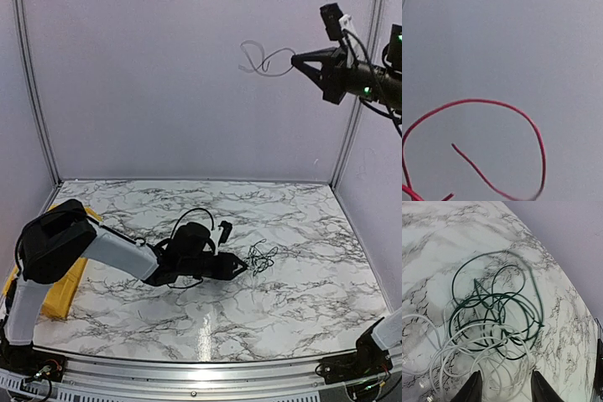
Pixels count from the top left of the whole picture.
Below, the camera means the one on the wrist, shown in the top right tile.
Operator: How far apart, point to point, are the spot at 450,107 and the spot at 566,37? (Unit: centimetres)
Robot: Roughly 35.9cm.
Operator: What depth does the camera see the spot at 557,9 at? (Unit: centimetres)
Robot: 58.5cm.
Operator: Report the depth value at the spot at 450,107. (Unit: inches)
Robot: About 29.7in.
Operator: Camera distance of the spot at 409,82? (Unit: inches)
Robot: 33.4in, roughly.
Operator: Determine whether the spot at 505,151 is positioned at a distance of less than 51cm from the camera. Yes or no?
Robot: No
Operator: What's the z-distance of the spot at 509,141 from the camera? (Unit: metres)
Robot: The camera is 0.656m from the spot at 509,141.
